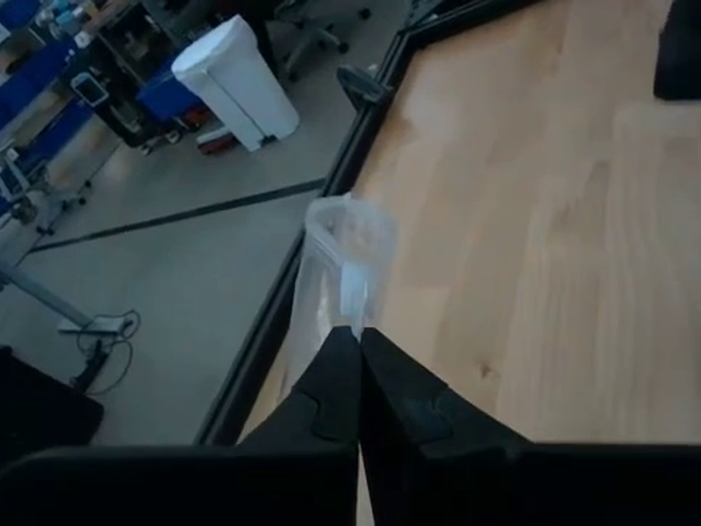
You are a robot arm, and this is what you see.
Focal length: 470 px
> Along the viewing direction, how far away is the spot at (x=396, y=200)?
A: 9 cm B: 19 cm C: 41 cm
C
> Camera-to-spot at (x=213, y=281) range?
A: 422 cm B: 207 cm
B
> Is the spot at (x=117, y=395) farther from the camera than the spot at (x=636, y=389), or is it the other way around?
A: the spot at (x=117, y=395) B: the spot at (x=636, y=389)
A
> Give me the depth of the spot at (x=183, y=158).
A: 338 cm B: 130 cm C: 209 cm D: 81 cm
A
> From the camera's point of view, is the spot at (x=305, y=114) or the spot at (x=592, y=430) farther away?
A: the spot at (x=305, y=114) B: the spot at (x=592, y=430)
A
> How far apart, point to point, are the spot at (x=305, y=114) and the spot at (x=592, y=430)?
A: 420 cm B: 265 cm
B
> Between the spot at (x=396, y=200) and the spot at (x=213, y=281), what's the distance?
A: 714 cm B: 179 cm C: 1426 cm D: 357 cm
B
